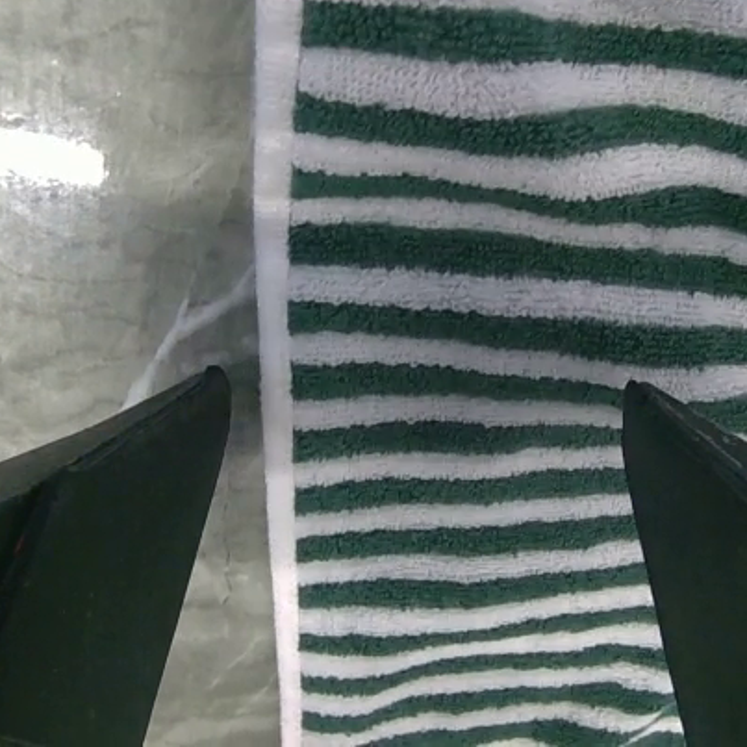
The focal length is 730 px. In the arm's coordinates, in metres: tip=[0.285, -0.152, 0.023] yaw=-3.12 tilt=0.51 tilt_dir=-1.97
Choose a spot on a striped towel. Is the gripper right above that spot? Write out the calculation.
Striped towel: at (686, 125)
Going straight down, the gripper lands at: (417, 379)
Offset right in the image ≈ 0.052 m
Offset up in the image ≈ 0.053 m
Image right, in the arm's axes = (cos(yaw), sin(yaw)) = (cos(-3.12), sin(-3.12)) = (-1.000, -0.022)
Image up, in the arm's axes = (-sin(yaw), cos(yaw)) = (0.022, -1.000)
Move = offset right * image right + offset up * image up = 0.052 * (-1.000, -0.022) + 0.053 * (0.022, -1.000) = (-0.051, -0.054) m
Goal = tip + move = (0.285, -0.152) + (-0.051, -0.054) = (0.234, -0.206) m
Length of the move = sqrt((-0.051)^2 + (-0.054)^2) = 0.074 m
Lined up (within 0.02 m)? 0.074 >= 0.02, so no
